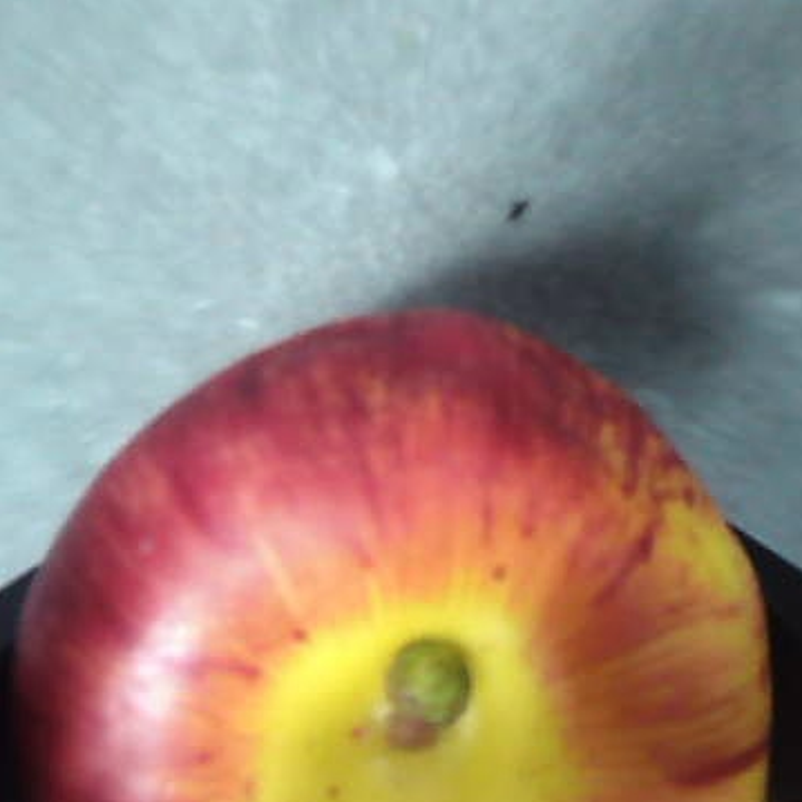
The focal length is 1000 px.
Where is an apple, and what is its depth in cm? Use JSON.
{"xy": [405, 595], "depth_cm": 7.3}
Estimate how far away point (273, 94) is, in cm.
14.7
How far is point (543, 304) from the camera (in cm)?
14.7
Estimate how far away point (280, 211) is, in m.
0.148
